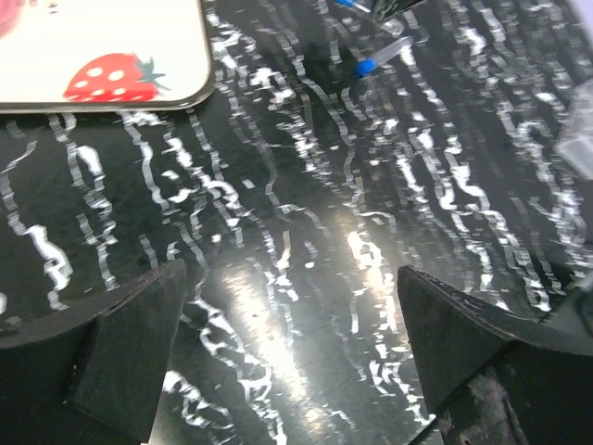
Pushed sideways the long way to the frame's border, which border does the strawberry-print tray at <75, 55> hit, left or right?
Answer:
right
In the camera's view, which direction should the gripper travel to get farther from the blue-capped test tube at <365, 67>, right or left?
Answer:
left
